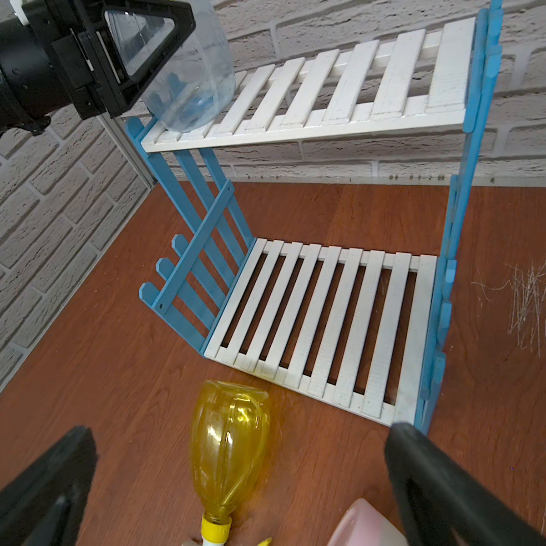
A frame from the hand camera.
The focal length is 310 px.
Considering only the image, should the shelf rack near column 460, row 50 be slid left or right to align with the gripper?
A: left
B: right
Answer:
A
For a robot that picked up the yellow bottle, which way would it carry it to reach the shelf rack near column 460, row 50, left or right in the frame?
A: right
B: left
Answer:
A
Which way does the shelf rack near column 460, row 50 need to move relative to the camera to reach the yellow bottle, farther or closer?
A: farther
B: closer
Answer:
A
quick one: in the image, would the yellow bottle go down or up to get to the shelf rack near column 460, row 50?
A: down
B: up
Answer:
B
